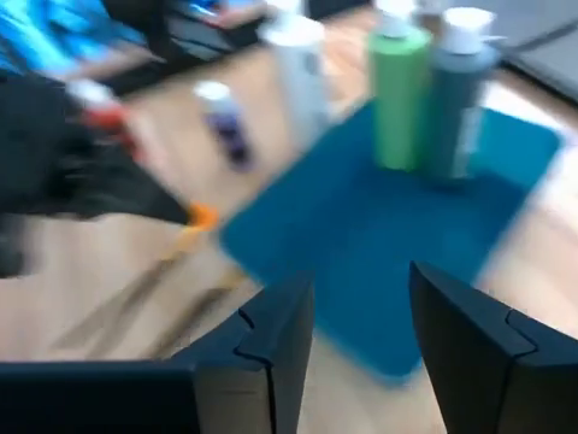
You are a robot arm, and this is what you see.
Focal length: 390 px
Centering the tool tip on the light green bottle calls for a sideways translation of 0.043 m to the right.
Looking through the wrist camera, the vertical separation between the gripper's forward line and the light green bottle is 0.074 m up.
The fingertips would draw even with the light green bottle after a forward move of 0.246 m.
